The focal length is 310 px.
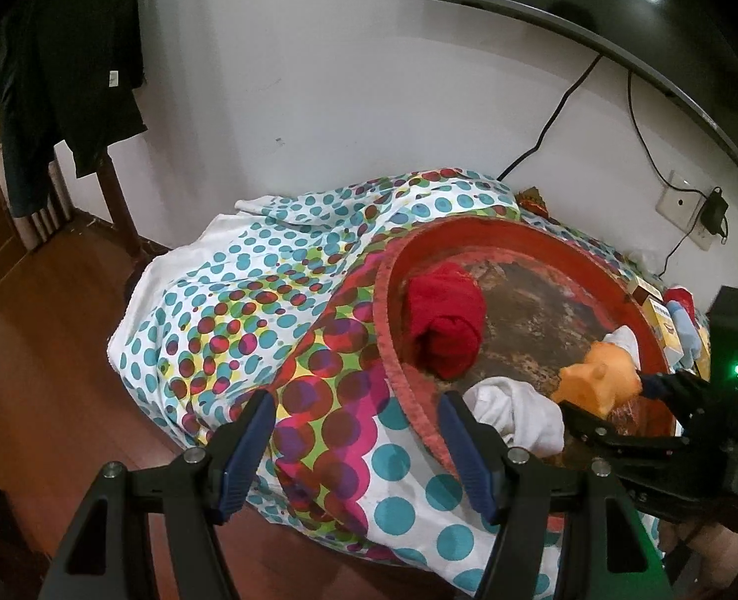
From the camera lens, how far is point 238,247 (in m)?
0.518

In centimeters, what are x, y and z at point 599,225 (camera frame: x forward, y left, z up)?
(40.9, -40.4, 13.4)

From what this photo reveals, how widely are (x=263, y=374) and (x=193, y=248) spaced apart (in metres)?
0.340

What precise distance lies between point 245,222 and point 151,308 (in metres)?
0.261

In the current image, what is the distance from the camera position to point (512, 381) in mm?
158

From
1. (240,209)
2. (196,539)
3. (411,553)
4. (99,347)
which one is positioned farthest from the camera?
(99,347)

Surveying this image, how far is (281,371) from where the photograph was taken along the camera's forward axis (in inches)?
8.28

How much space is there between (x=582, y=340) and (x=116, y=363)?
591mm

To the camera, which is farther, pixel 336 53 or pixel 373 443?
pixel 336 53

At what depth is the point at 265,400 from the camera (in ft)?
0.334

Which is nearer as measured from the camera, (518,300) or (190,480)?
(190,480)

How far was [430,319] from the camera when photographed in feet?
0.622

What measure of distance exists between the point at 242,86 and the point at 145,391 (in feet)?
1.988

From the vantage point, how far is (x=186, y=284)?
401 millimetres

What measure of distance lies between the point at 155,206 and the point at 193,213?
0.814 feet

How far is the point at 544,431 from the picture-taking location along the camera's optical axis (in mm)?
142

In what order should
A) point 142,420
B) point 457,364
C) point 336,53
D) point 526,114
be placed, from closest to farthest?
point 457,364 → point 526,114 → point 336,53 → point 142,420

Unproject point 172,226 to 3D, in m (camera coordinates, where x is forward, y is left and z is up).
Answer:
(0.923, 0.710, 0.277)

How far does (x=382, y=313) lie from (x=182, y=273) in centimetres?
40.0

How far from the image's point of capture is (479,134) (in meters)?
0.418

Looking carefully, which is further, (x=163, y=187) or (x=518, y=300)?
(x=163, y=187)

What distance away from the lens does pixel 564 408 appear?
0.536ft

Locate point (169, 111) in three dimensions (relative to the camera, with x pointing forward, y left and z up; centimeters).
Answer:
(58.5, 53.7, 53.0)
